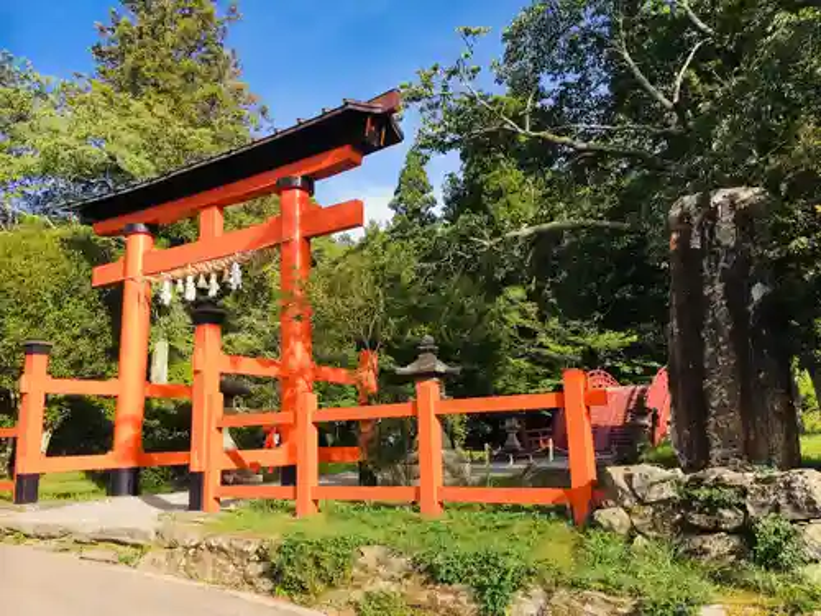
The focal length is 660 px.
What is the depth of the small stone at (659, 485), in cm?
483.2
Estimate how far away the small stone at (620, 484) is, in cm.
503.9
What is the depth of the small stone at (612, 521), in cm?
490.6
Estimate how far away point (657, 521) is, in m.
4.730
